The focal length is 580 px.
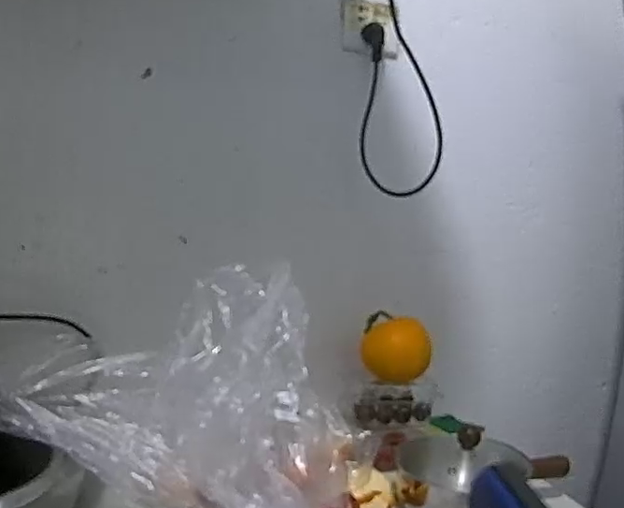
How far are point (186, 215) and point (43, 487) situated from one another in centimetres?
43.1

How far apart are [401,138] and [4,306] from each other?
0.631m

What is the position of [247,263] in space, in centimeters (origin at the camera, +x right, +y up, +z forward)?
(-9.1, -1.3, 80.0)

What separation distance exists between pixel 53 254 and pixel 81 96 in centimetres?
22.3

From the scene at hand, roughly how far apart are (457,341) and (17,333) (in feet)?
2.206

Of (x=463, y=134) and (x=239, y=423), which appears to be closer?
(x=239, y=423)

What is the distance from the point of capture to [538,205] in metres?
0.938

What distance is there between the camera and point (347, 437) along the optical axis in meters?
0.669

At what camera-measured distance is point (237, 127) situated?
789 millimetres

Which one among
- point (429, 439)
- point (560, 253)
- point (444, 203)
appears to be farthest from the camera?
point (560, 253)

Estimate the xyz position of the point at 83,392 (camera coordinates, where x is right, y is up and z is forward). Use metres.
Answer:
(-0.252, -0.152, 0.585)

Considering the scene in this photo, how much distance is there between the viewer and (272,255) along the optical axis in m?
0.810

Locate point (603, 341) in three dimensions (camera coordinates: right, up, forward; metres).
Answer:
(0.574, -0.155, 1.002)

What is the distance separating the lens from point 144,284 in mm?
760

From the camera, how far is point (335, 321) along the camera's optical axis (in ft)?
2.760

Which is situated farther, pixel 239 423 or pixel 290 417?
pixel 290 417

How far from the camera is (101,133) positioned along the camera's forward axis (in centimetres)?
73.6

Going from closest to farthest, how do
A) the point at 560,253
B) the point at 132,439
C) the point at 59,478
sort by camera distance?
the point at 59,478, the point at 132,439, the point at 560,253

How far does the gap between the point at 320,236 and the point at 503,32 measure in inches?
19.54

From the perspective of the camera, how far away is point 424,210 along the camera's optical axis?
2.872 feet

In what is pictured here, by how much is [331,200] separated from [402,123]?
16.9 cm

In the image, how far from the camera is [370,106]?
2.752 ft

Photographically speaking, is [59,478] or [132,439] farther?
[132,439]
